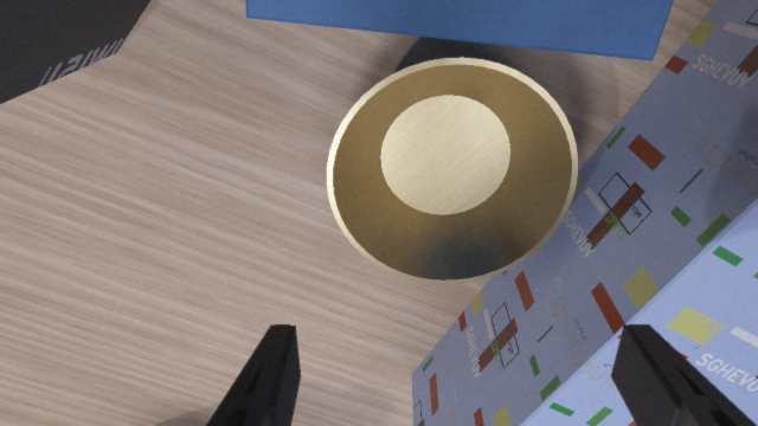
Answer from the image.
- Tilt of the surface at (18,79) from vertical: 0 degrees
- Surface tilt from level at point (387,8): 0 degrees
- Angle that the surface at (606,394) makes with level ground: 0 degrees
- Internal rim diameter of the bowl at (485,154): 0.09 metres
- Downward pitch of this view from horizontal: 61 degrees
